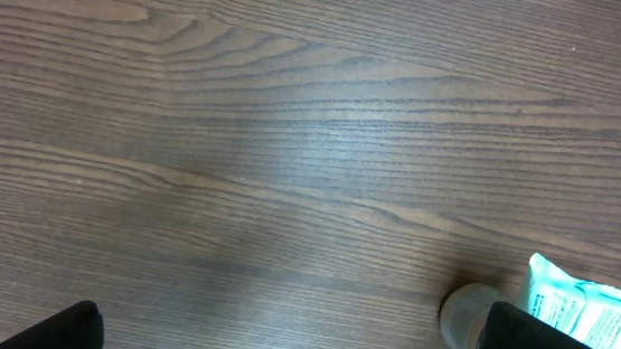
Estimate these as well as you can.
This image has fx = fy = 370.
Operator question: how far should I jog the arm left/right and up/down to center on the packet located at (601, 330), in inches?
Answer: 10.5 inches to the right, 6.5 inches down
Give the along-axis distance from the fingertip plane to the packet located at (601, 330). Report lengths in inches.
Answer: 6.0 inches
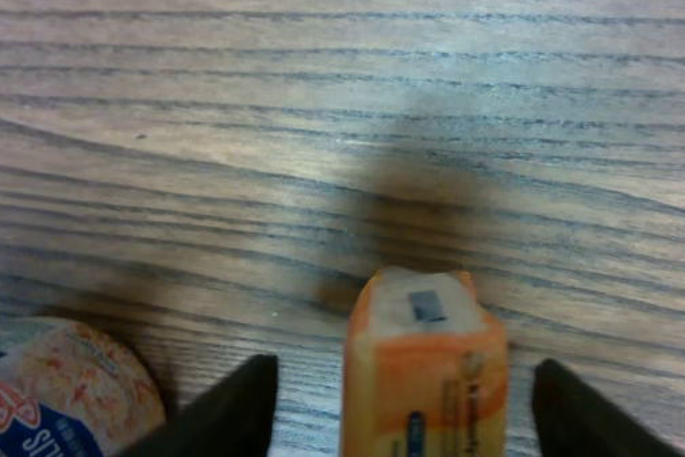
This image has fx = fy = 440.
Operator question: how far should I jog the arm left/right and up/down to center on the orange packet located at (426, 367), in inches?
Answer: 0.1 inches to the right, 0.9 inches up
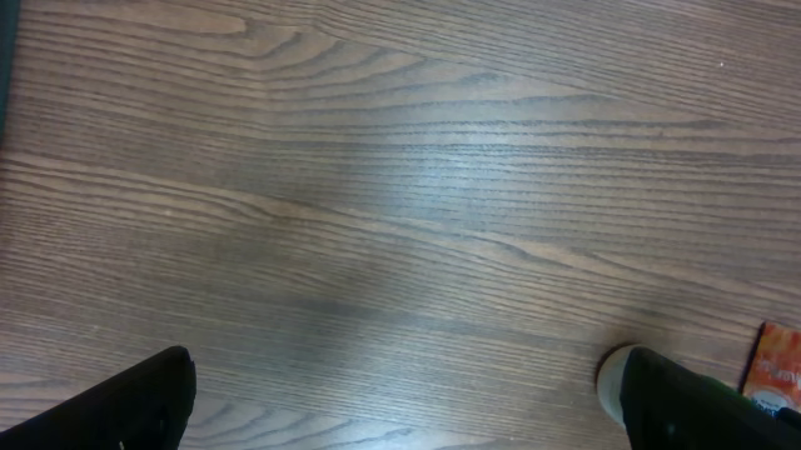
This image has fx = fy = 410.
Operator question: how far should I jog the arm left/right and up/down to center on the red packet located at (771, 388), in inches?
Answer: 11.3 inches to the right, 7.1 inches down
